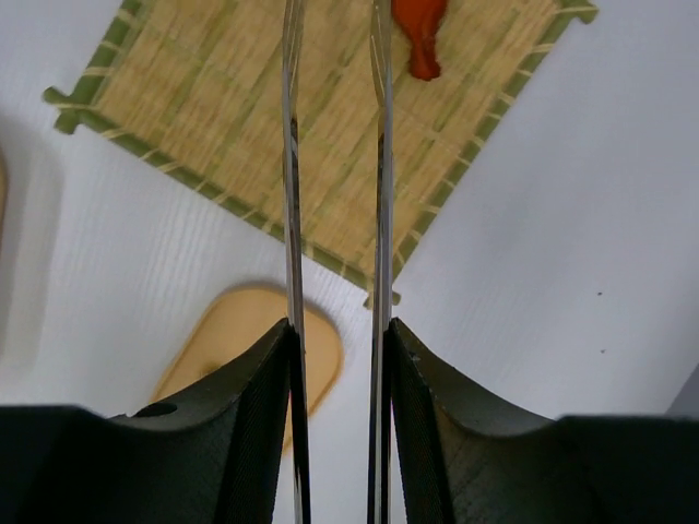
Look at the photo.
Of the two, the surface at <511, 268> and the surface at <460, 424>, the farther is the surface at <511, 268>.
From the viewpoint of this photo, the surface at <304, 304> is 28.9 centimetres away.
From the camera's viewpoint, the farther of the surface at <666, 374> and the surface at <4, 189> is the surface at <666, 374>.
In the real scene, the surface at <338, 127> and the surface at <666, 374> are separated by 32.7 centimetres, point to point.
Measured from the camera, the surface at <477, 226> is 28.7 centimetres away.
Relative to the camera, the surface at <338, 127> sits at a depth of 25.8 centimetres.
